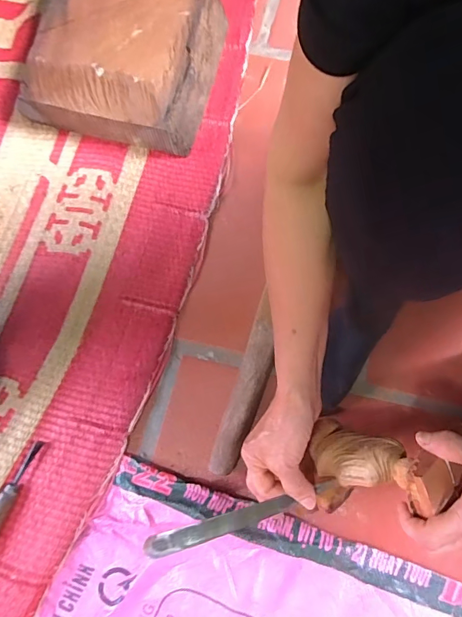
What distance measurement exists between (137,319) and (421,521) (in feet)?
1.382

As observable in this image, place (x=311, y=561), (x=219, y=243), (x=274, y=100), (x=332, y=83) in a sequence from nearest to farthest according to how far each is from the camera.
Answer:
(x=332, y=83)
(x=311, y=561)
(x=219, y=243)
(x=274, y=100)

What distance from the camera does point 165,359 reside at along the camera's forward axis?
572 millimetres

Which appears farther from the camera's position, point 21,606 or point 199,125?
point 199,125

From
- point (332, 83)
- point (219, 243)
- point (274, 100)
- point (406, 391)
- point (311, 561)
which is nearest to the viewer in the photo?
point (332, 83)

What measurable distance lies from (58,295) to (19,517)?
0.289 m

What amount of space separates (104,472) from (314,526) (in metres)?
0.271

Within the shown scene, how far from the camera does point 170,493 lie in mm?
507

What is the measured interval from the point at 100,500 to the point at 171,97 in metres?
0.549

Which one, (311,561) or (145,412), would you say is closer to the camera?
(311,561)

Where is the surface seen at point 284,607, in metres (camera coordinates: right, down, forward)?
(0.063, 0.348, 0.458)

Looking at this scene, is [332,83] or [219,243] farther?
[219,243]

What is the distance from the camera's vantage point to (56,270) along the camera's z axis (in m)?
0.629

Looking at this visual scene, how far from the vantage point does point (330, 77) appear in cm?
21.4

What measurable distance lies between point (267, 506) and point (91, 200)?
501mm

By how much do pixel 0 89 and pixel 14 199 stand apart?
0.657 ft

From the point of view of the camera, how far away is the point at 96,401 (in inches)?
22.08

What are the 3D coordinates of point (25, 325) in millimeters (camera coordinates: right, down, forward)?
(-281, 26, 609)

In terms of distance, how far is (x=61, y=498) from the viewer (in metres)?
0.527

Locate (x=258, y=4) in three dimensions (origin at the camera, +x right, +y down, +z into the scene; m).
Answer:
(0.052, -0.523, 0.730)

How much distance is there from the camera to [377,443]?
1.305ft

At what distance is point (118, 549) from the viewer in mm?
503

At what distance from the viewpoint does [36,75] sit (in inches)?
24.72
